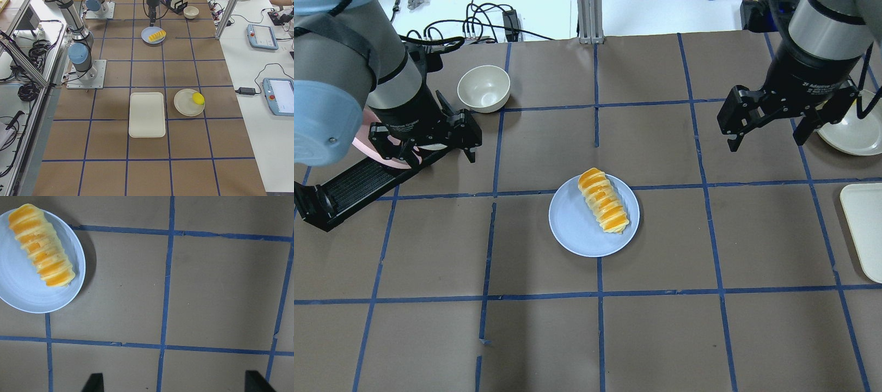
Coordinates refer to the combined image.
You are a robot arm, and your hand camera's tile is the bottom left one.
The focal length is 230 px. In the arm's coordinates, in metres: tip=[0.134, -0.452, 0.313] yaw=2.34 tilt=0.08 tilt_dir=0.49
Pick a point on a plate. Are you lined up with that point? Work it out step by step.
Plate: at (19, 290)
Where the gripper would land: (165, 294)
Offset right in the image ≈ -0.297 m
Offset up in the image ≈ 0.016 m
Image right, in the arm's axes = (cos(yaw), sin(yaw)) = (cos(2.34), sin(2.34)) = (-0.696, 0.718)
Image up, in the arm's axes = (-sin(yaw), cos(yaw)) = (-0.718, -0.696)
Move = offset right * image right + offset up * image up = -0.297 * (-0.696, 0.718) + 0.016 * (-0.718, -0.696) = (0.195, -0.224) m
New position = tip + move = (0.134, -0.452) + (0.195, -0.224) = (0.329, -0.676) m
Length of the move = sqrt(0.195^2 + (-0.224)^2) = 0.297 m
Lined up (within 0.02 m)? 0.297 >= 0.02, so no
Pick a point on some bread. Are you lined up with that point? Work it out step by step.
Bread: at (42, 245)
Where the gripper would land: (165, 294)
Offset right in the image ≈ -0.215 m
Offset up in the image ≈ 0.102 m
Image right, in the arm's axes = (cos(yaw), sin(yaw)) = (cos(2.34), sin(2.34)) = (-0.696, 0.718)
Image up, in the arm's axes = (-sin(yaw), cos(yaw)) = (-0.718, -0.696)
Move = offset right * image right + offset up * image up = -0.215 * (-0.696, 0.718) + 0.102 * (-0.718, -0.696) = (0.076, -0.225) m
New position = tip + move = (0.134, -0.452) + (0.076, -0.225) = (0.210, -0.677) m
Length of the move = sqrt(0.076^2 + (-0.225)^2) = 0.237 m
Lined up (within 0.02 m)? 0.237 >= 0.02, so no
